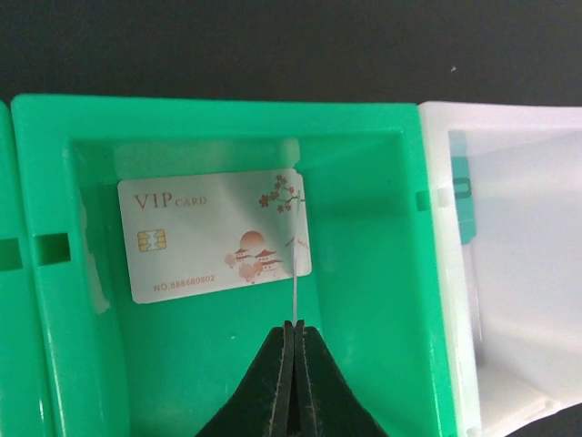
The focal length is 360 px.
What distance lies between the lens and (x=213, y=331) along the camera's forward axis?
0.554 feet

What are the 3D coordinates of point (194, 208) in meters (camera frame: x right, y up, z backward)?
(-0.045, 0.006, -0.166)

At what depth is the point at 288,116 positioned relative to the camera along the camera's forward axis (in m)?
0.11

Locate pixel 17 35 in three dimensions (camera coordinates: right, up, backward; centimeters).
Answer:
(-11.3, 7.6, -14.6)

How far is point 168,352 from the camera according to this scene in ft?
0.53

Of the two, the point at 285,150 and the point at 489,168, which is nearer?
the point at 285,150

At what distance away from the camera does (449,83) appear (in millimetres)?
243

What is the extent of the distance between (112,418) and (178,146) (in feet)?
0.24

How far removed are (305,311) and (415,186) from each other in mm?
94

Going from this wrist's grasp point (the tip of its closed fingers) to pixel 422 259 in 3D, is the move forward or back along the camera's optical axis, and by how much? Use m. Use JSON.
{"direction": "forward", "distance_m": 0.030}

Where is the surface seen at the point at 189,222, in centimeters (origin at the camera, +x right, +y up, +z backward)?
(-4.7, -0.1, -16.5)

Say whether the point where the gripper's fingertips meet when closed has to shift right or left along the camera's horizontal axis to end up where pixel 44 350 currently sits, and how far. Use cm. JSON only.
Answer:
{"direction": "left", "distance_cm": 5.6}

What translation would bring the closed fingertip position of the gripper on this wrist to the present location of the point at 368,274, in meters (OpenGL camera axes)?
(0.032, 0.010, -0.057)

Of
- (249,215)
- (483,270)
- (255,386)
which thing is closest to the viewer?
(255,386)

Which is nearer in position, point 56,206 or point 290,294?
point 56,206

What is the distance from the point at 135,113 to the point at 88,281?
42 mm

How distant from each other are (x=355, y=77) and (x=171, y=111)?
15.0 cm

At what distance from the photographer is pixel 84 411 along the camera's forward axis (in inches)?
3.17

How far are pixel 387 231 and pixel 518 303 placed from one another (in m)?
0.14

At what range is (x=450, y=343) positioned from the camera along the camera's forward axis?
0.13 metres

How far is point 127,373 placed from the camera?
0.500 feet

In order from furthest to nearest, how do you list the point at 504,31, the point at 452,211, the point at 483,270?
the point at 504,31
the point at 483,270
the point at 452,211

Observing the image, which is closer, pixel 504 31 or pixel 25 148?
pixel 25 148

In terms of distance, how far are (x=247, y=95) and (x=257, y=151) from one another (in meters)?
0.07

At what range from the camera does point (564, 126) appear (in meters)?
0.17

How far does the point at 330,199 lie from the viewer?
0.17 meters

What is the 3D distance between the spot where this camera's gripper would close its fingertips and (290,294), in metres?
0.09
